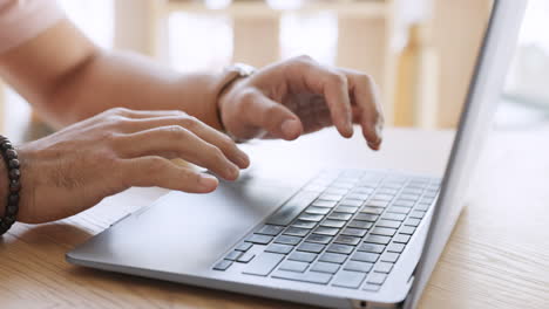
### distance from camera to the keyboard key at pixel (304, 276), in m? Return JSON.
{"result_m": 0.592}

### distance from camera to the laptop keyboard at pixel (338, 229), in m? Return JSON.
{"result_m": 0.681}

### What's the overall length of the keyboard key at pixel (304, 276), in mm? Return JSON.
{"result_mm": 37}

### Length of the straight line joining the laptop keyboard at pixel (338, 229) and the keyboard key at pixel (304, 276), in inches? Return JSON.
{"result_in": 3.8}

